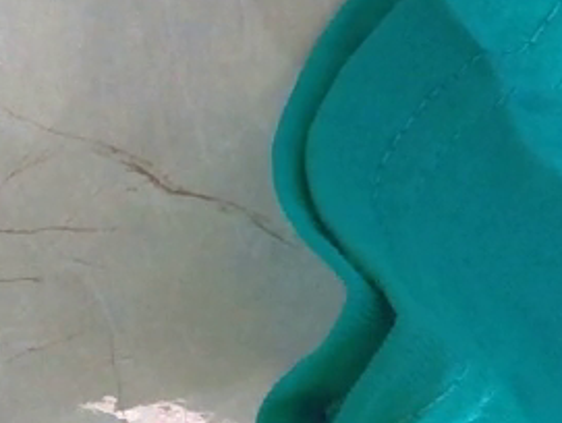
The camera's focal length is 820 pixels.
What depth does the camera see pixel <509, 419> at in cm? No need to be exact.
About 11 centimetres.
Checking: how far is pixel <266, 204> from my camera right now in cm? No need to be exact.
About 11 centimetres.
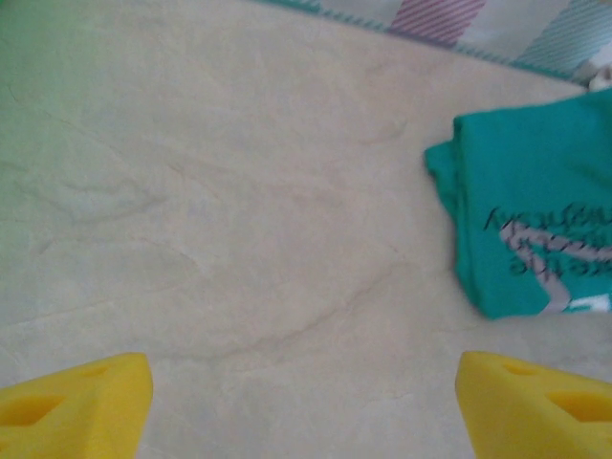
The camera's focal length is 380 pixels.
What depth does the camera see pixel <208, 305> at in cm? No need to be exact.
About 26 centimetres.
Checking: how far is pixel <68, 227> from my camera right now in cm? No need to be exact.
About 26 centimetres.
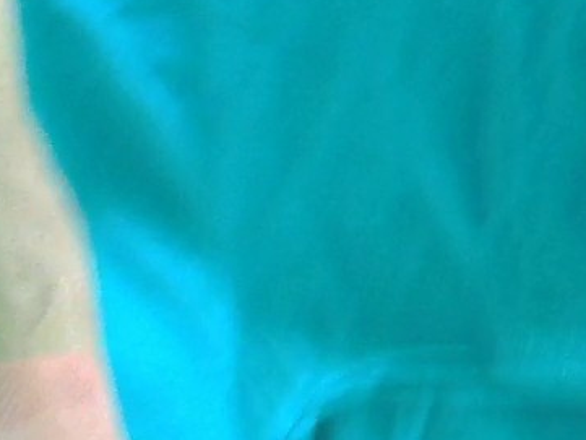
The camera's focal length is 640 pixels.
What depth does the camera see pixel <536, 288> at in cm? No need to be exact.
About 11 centimetres.
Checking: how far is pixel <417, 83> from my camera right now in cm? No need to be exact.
About 12 centimetres.
